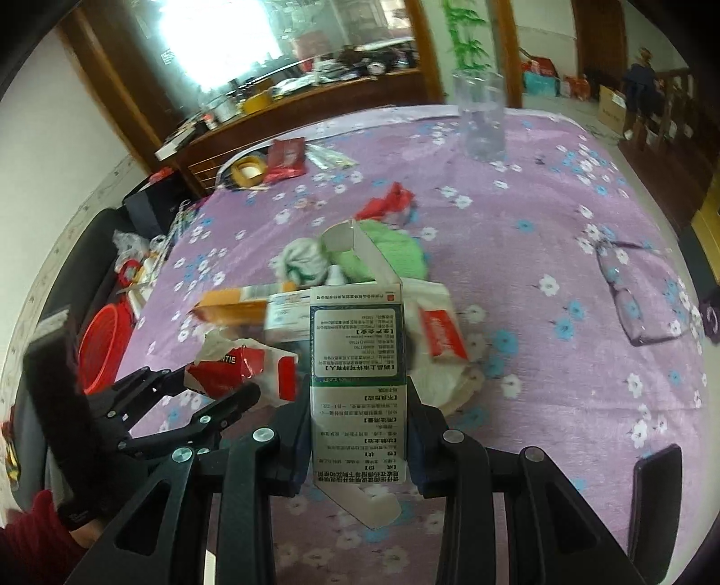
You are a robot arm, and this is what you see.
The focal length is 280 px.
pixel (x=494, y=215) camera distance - 30 cm
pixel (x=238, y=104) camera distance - 79 cm
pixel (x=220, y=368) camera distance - 18 cm
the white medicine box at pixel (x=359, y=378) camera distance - 9 cm
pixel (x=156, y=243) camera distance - 99 cm
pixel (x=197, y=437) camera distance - 13 cm
